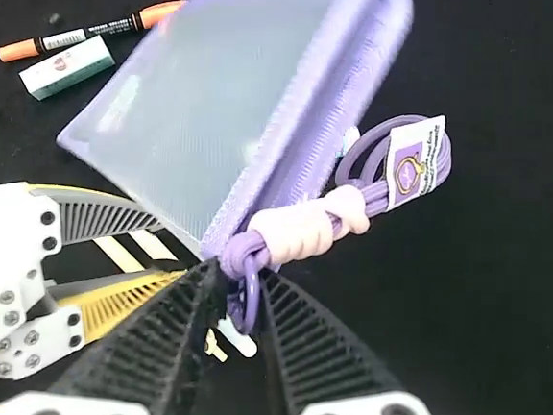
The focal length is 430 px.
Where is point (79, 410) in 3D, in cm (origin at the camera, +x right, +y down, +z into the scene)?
(-3.2, 3.3, 7.0)

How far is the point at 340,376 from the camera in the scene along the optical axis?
87 mm

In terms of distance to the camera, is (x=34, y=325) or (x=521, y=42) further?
(x=521, y=42)

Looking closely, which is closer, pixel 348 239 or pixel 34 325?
pixel 34 325

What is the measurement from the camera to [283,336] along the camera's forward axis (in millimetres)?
99

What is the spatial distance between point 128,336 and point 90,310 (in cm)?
10.6

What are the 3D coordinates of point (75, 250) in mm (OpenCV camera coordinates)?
(-137, 29, 293)

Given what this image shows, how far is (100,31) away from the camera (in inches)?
11.91

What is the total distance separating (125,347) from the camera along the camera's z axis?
0.088 m

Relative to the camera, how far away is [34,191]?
16.1 cm

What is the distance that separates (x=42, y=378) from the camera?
280 millimetres

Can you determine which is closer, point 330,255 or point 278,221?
point 278,221

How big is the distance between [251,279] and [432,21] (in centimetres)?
29.2

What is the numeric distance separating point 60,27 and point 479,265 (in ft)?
1.126

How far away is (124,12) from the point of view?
0.307 m

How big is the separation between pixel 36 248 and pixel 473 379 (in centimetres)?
29.8

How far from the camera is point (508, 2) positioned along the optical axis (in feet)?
1.109

